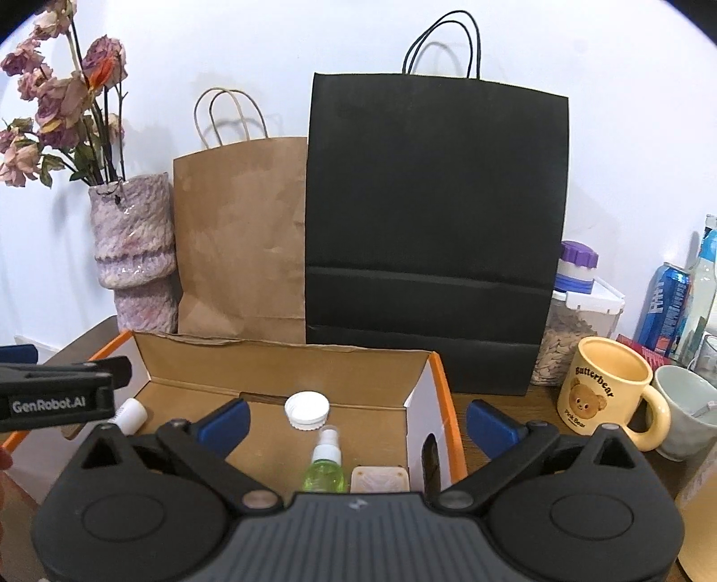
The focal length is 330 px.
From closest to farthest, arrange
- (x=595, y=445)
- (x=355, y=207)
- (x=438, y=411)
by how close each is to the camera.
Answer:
1. (x=595, y=445)
2. (x=438, y=411)
3. (x=355, y=207)

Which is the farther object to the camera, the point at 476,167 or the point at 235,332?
the point at 235,332

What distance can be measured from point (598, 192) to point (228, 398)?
1.741 ft

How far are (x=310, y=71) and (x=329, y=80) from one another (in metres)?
0.127

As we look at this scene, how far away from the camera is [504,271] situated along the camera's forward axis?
0.297m

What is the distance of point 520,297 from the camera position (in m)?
0.303

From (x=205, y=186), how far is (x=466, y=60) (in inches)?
14.54

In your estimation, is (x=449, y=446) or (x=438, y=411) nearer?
(x=449, y=446)

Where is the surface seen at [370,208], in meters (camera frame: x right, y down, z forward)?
(0.010, -0.107, 0.299)

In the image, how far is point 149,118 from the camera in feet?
1.235

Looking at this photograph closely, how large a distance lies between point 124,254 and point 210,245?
124 mm

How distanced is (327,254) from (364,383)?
131 mm

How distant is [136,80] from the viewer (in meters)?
0.345

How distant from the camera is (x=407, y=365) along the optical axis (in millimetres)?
301

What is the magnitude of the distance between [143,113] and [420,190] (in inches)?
18.49

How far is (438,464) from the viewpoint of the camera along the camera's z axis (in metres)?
0.202

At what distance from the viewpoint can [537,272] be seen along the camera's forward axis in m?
0.290

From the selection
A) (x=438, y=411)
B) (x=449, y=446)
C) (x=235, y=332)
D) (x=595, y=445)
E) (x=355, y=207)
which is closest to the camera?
(x=595, y=445)

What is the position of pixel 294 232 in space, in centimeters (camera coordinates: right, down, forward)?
(-7.5, -10.4, 36.7)

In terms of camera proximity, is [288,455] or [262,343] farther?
[262,343]

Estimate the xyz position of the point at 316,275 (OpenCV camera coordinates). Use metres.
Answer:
(-0.044, -0.048, 0.331)

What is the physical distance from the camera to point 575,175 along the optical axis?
340 millimetres

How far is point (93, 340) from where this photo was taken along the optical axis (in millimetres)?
420
